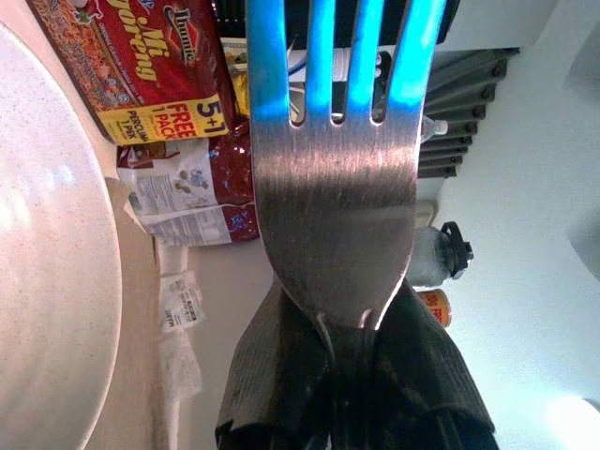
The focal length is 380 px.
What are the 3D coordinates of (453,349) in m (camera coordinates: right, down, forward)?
(0.025, 0.020, 0.062)

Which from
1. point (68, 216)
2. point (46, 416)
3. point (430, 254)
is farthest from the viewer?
point (430, 254)

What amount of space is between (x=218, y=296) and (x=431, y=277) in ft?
1.443

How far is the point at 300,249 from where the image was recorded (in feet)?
0.230

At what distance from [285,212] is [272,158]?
0.033ft

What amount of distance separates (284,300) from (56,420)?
144 millimetres

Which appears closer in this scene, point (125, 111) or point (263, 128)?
point (263, 128)

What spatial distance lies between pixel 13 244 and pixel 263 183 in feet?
0.523

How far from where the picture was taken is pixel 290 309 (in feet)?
0.226

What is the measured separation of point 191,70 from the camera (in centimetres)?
32.0

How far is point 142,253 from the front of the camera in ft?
1.384

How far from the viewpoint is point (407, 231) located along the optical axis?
0.072 meters

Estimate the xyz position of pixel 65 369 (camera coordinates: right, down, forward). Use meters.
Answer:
(-0.107, 0.064, 0.170)

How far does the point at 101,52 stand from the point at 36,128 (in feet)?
0.569

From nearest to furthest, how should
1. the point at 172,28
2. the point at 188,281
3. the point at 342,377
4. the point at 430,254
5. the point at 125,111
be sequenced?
the point at 342,377
the point at 172,28
the point at 125,111
the point at 188,281
the point at 430,254

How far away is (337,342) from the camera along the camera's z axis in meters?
0.064

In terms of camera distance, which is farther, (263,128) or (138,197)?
(138,197)

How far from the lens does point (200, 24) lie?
29.7cm

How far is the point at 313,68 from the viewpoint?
70 millimetres

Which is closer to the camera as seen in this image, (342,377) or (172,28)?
(342,377)

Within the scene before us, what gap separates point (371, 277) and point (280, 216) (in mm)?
20

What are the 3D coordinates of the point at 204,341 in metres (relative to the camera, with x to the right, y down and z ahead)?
(-0.115, 0.135, 0.446)

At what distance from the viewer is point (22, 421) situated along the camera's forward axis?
0.152m
